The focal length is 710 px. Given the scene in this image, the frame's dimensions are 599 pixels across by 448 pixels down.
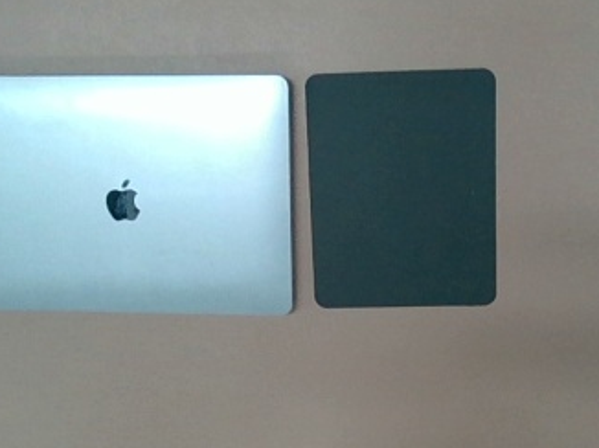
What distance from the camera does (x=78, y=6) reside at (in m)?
0.650

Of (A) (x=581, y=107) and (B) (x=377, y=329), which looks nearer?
(A) (x=581, y=107)

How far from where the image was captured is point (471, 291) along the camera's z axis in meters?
0.630

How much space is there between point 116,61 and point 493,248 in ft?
1.217

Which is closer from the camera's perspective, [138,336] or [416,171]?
[416,171]

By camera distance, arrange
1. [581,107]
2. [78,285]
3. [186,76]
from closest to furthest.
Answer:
[581,107]
[186,76]
[78,285]

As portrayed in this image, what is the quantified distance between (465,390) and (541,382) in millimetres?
70

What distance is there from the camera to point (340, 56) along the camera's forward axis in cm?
62.0

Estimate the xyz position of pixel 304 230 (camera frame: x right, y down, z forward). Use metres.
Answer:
(0.006, 0.006, 0.645)

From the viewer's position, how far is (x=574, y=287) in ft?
2.019

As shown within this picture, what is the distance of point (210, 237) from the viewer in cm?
64.9

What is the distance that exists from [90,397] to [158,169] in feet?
0.761

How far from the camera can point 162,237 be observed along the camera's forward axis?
0.656 meters

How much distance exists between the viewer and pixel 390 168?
0.626 meters

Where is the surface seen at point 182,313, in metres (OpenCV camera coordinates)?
(-0.105, 0.082, 0.664)

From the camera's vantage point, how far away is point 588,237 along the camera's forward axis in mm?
608

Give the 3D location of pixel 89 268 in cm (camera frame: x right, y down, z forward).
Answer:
(-18.9, 4.2, 67.2)

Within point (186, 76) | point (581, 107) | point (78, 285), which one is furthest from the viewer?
point (78, 285)

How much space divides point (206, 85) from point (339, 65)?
11.5 cm

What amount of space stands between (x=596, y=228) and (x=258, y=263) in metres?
0.303

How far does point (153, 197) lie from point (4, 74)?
0.562 feet

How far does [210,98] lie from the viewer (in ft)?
2.072

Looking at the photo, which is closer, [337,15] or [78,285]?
[337,15]
